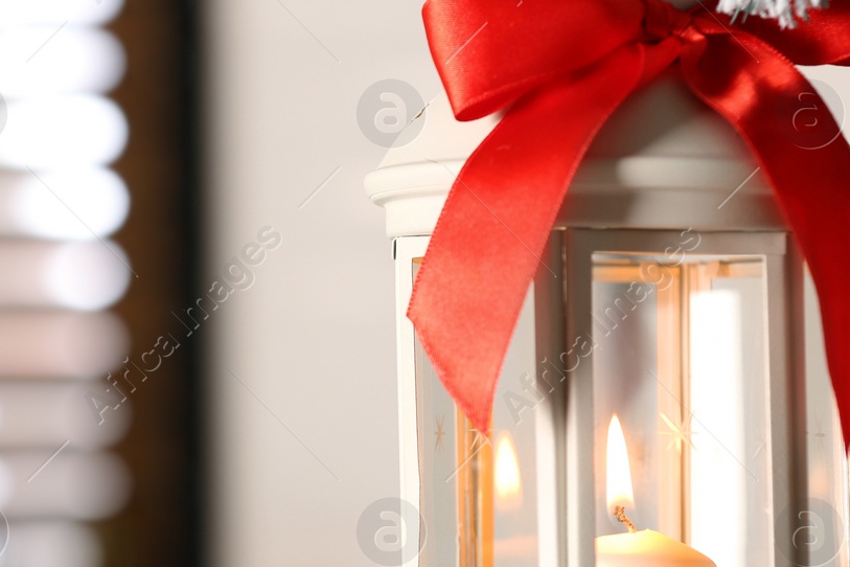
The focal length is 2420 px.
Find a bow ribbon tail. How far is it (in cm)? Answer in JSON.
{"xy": [806, 200], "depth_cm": 60.7}
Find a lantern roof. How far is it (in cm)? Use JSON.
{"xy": [645, 133], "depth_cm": 61.1}
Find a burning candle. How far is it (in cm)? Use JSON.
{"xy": [643, 544], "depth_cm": 63.9}
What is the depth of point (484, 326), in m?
0.606
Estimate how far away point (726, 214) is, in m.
0.611
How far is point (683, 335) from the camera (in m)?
0.705
